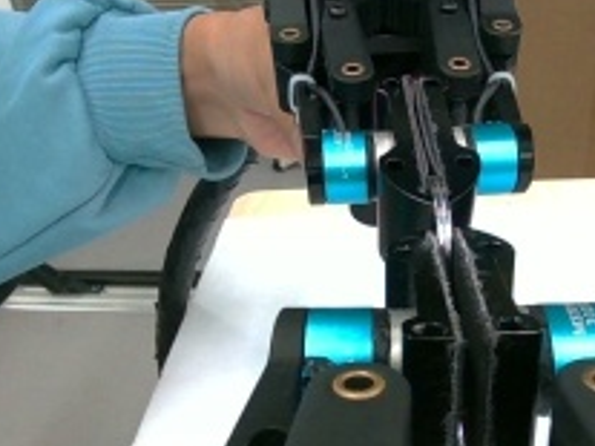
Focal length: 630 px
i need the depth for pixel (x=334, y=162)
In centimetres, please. 13.0 cm
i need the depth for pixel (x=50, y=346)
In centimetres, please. 154.6 cm
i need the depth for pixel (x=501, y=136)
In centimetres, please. 13.1 cm
